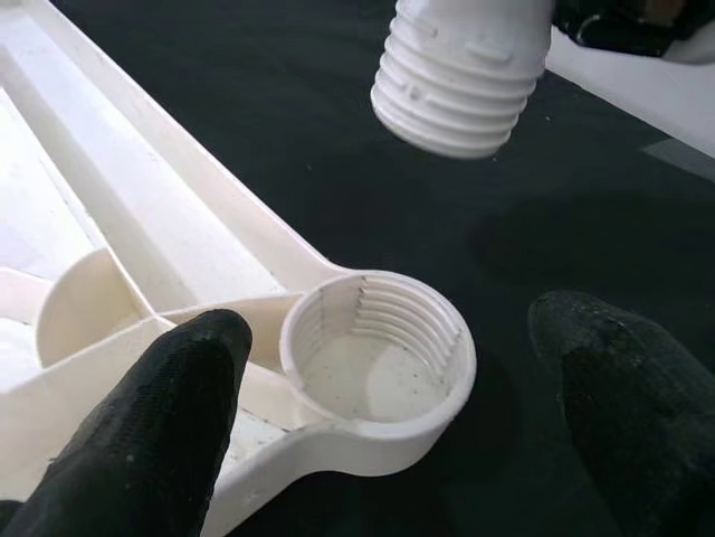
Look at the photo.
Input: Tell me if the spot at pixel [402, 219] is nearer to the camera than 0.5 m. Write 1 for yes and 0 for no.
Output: 1
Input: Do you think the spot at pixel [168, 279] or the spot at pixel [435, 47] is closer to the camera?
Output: It looks like the spot at pixel [435, 47] is nearer.
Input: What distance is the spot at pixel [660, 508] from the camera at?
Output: Roughly 0.063 m from the viewpoint.
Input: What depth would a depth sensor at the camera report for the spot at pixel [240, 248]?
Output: That's 0.241 m.
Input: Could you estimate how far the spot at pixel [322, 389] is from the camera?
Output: Maybe 0.176 m.
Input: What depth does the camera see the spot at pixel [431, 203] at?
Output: Estimated at 0.294 m.
